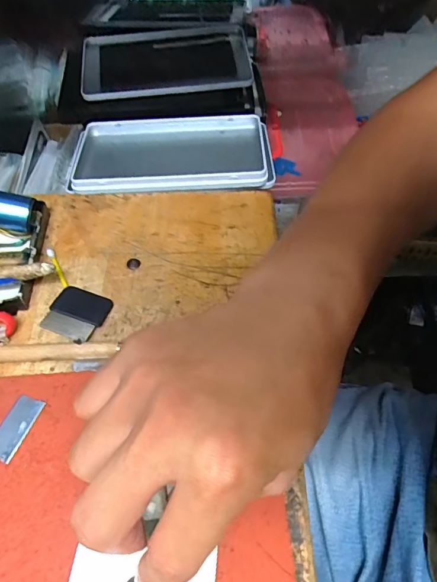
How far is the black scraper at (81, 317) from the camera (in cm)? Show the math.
Endpoints: (52, 303), (102, 325)
Physical size ≈ 3.9 cm
Apparent size = √((102 - 52)² + (325 - 303)²) = 55 px
Focal length ≈ 430 px
Distance = focal length · physical size / apparent size = 430 · 3.9 / 55 = 30.5 cm
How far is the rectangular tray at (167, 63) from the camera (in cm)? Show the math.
Endpoints: (81, 70), (249, 55)
Physical size ≈ 18.0 cm
Apparent size = √((249 - 81)² + (70 - 55)²) = 169 px
Distance = focal length · physical size / apparent size = 430 · 18.0 / 169 = 45.8 cm
